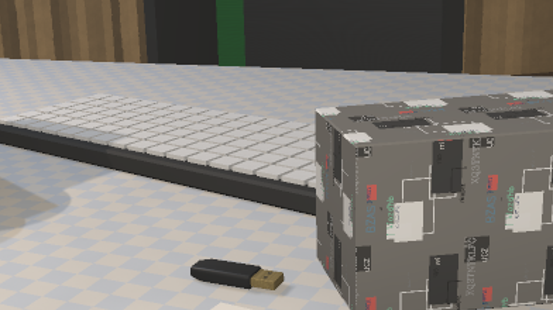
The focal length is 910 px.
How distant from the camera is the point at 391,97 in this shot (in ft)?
2.678

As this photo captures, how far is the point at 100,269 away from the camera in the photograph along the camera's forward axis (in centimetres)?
45.7

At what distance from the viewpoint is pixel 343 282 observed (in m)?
0.416

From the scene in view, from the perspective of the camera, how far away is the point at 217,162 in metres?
0.578

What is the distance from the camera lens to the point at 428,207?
1.286 ft

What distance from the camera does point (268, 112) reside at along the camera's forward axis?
78.2 centimetres

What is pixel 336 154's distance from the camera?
0.411 meters
